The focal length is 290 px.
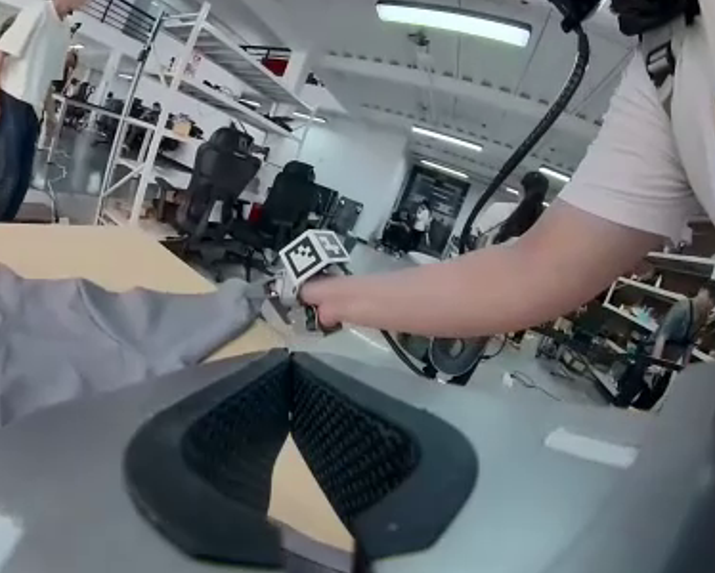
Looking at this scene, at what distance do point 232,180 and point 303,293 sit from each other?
1.637 metres

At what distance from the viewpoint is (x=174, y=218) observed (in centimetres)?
160.8

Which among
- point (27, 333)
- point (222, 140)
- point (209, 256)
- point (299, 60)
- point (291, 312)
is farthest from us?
point (299, 60)

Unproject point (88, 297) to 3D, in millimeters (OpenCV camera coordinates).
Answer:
(-375, 38, 309)

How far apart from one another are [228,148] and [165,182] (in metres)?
0.545

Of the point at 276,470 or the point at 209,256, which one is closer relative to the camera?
the point at 276,470

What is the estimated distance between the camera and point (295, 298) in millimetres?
445

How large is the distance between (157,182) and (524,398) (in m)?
3.566

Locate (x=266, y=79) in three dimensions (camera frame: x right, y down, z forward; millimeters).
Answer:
(-810, -1996, 2219)

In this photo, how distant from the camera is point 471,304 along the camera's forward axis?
1.146 ft

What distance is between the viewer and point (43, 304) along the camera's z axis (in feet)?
0.826

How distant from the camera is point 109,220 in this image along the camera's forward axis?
182.8 centimetres

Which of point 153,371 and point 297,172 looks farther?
point 297,172

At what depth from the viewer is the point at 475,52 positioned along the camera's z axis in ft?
7.804

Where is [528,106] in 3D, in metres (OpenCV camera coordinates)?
(2.198, -2.007, 2.953)

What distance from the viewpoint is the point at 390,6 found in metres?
1.557

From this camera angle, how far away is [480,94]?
119.84 inches

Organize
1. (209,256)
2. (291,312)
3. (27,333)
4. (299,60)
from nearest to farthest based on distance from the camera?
(27,333) < (291,312) < (209,256) < (299,60)

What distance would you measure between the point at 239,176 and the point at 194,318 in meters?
1.617

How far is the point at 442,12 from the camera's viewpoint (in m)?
1.491

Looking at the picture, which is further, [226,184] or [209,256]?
[209,256]

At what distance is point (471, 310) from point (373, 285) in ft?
0.435

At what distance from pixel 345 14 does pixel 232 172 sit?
2.331 metres
